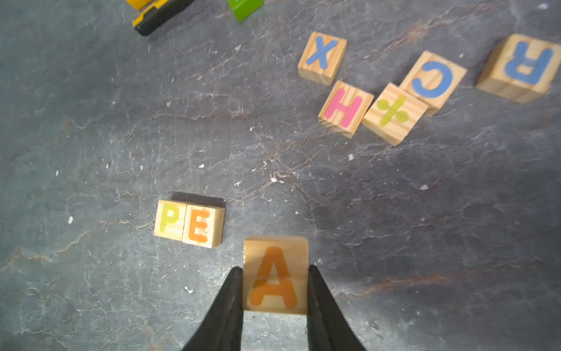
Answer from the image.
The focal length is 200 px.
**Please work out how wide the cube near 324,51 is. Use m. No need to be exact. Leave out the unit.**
0.03

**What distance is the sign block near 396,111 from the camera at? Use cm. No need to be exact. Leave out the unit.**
14

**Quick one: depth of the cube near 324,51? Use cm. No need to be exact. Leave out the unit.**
16

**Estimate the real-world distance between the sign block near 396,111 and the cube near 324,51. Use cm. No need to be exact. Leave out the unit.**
7

